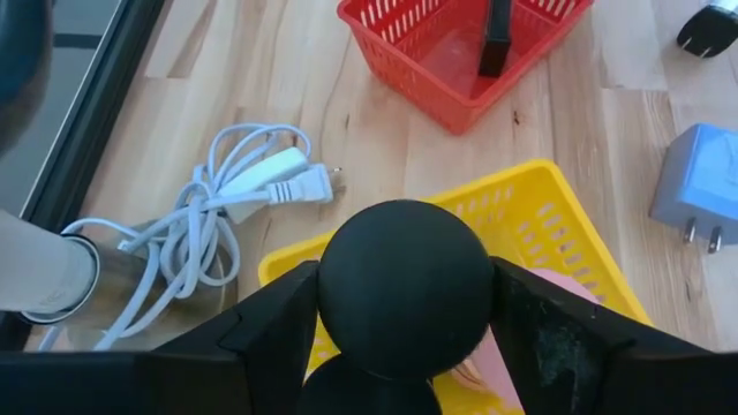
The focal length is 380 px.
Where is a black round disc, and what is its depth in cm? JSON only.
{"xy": [406, 265], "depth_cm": 9.4}
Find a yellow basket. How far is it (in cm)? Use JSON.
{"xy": [519, 206], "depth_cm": 20.5}
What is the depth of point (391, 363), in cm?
8.9
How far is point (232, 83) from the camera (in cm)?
29.1
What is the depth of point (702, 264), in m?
0.213
